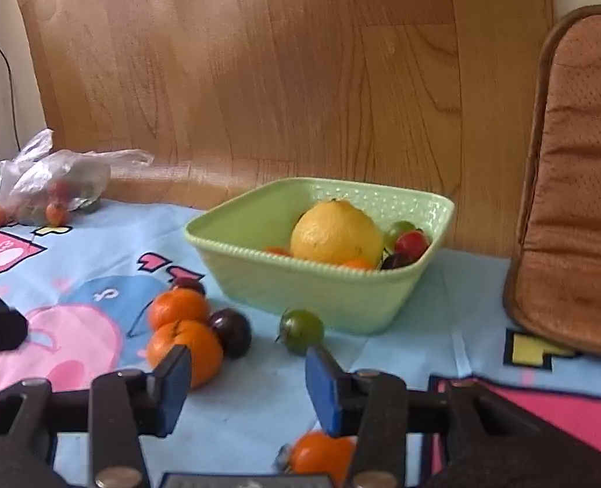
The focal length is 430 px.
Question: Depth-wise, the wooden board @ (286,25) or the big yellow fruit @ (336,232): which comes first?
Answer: big yellow fruit

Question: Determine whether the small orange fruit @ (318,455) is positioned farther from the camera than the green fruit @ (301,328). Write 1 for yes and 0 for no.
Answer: 0

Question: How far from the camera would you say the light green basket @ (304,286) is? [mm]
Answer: 254

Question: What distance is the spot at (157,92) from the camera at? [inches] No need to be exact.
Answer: 20

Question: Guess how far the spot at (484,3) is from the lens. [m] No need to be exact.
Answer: 0.30

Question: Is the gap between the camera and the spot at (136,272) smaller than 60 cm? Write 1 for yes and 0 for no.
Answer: 1

